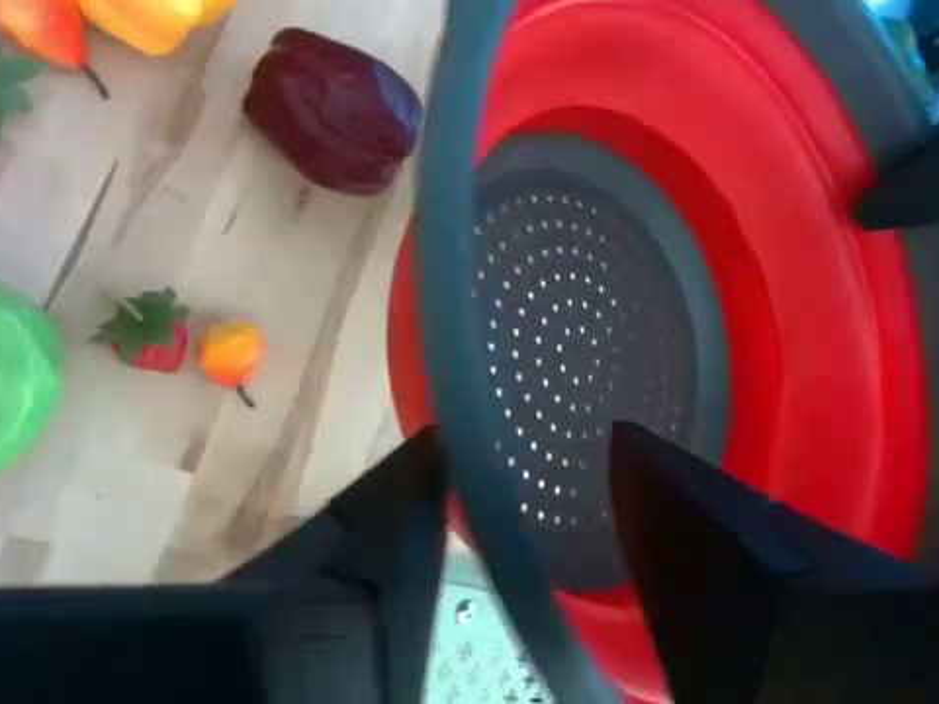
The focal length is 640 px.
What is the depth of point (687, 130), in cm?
19.7
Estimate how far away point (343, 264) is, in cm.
35.7
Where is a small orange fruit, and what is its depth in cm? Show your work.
Pixel: (233, 343)
Edge pixels: (224, 386), (239, 321)
Span in pixels = √((239 − 224)² + (386 − 321)²) = 67 px
Physical span ≈ 3.2 cm
Distance = focal length × physical span ÷ span in pixels = 640 × 3.2 ÷ 67 = 30.6 cm
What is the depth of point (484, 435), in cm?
9.3
